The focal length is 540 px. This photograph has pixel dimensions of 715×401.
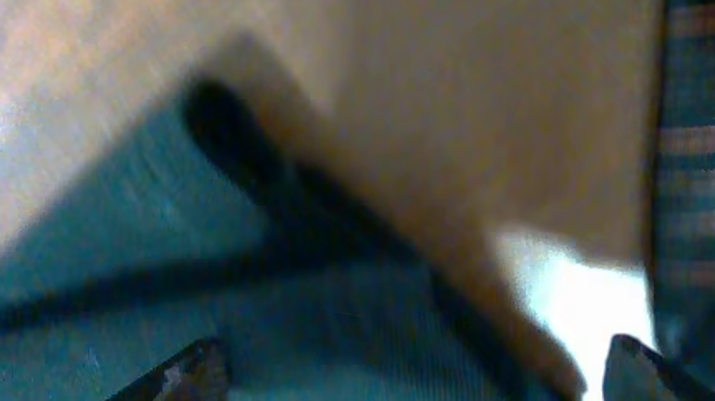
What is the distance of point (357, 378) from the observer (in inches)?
5.06

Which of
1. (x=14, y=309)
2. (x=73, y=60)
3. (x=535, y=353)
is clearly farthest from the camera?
(x=14, y=309)

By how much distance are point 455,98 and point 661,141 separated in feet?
0.14

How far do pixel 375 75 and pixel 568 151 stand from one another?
4.5 centimetres

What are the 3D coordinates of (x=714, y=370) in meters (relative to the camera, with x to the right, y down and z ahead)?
(0.069, 0.033, 0.098)

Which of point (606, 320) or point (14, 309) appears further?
point (14, 309)

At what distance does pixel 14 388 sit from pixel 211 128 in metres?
0.11

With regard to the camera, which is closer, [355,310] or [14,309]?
[355,310]

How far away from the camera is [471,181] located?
0.381 ft

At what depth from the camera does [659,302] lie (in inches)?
4.17

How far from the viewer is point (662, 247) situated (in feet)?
0.34

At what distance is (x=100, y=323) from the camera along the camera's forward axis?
0.16m

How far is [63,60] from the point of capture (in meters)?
0.14

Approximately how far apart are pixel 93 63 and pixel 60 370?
3.51 inches

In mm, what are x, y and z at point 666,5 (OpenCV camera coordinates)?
(58, -37, 95)

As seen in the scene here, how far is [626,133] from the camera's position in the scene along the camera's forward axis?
10.4 centimetres

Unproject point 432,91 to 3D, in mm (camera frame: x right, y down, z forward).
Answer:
(16, -24, 115)

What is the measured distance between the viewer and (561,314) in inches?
4.57

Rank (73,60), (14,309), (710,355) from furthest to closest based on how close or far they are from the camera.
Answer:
1. (14,309)
2. (73,60)
3. (710,355)

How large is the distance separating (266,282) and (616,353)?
0.08 meters

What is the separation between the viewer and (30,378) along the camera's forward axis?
170 millimetres

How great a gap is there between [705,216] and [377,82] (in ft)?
0.24
